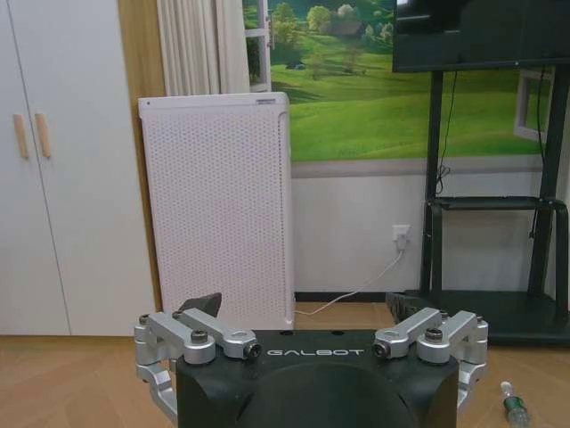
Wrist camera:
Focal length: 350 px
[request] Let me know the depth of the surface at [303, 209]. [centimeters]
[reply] 182.7 cm.
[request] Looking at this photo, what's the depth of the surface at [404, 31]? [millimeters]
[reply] 1387 mm.
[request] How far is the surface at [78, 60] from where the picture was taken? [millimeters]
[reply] 1246 mm.
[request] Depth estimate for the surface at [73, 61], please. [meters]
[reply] 1.249 m.
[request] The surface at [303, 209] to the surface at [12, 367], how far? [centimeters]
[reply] 144.1 cm.
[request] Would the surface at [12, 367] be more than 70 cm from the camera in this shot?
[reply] Yes.
